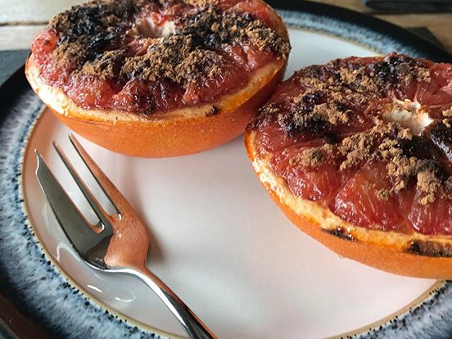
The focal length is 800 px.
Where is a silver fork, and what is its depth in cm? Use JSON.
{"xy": [115, 240], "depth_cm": 28.1}
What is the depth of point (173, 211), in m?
0.298
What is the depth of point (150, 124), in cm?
28.6
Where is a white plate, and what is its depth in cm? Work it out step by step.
Pixel: (222, 241)
Endpoints: (22, 175), (412, 303)
Size in the image = √((412 − 22)² + (303 − 175)²) = 410 px
True size ≈ 14.5 cm
Depth = focal length × true size ÷ size in the image = 800 × 14.5 ÷ 410 = 28.3 cm
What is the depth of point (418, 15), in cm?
44.0
